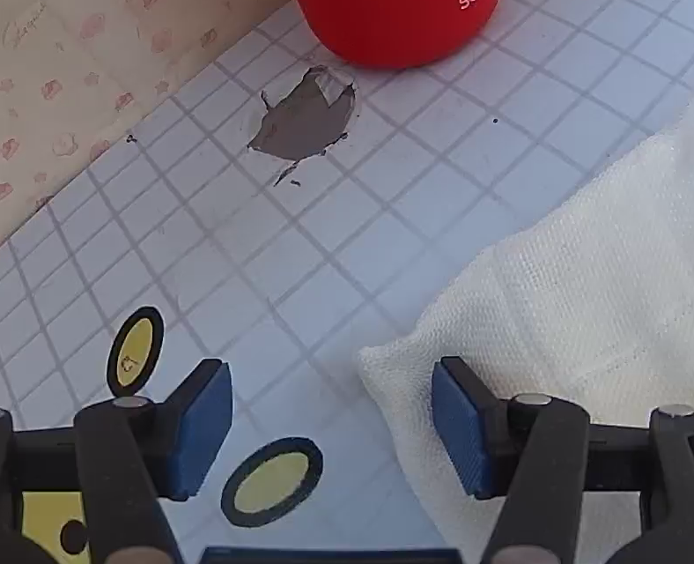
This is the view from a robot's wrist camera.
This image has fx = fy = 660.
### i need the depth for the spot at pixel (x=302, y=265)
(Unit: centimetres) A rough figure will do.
The spot at pixel (x=302, y=265) sits about 21 cm away.

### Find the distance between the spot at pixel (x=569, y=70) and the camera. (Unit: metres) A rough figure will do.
0.21 m or so.

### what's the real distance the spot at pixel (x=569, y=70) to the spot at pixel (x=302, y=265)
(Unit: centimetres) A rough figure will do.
Close to 11 cm.

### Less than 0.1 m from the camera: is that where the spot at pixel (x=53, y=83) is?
no

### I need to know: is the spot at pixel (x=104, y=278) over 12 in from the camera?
no

